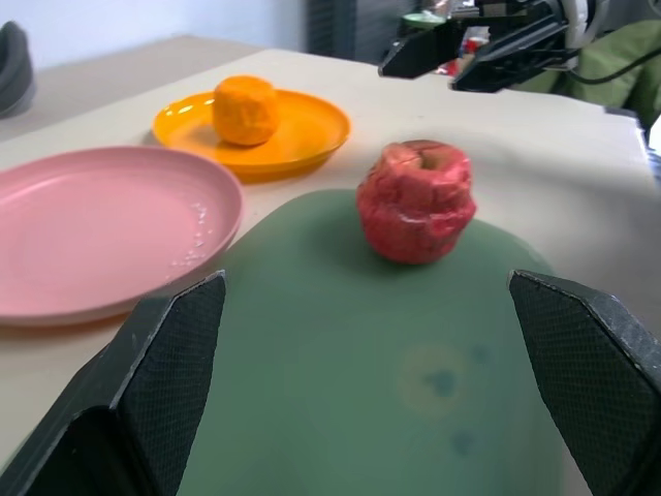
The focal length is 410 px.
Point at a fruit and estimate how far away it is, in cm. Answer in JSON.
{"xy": [416, 207], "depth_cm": 23.6}
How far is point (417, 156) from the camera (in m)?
0.25
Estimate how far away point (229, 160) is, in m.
0.38
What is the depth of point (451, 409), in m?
0.19
